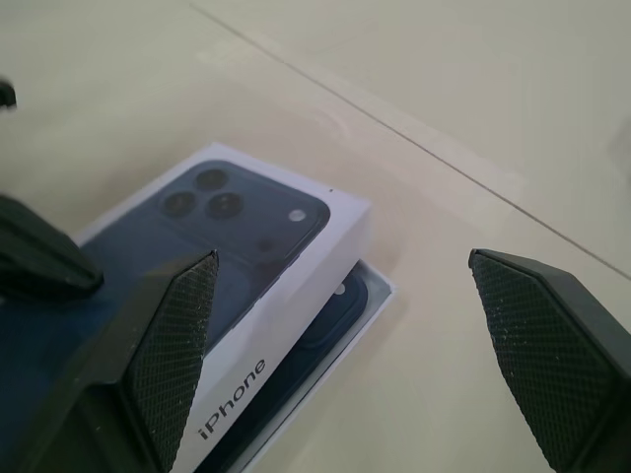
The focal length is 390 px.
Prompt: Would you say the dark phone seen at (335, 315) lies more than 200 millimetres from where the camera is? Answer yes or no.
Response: No.

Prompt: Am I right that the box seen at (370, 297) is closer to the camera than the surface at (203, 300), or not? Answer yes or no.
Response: No.

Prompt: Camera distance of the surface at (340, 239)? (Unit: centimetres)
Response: 15.9 centimetres.

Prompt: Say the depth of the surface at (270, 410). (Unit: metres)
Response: 0.143 metres.

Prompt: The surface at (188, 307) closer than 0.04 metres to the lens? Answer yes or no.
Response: No.

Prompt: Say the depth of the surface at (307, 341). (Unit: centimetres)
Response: 15.9 centimetres.

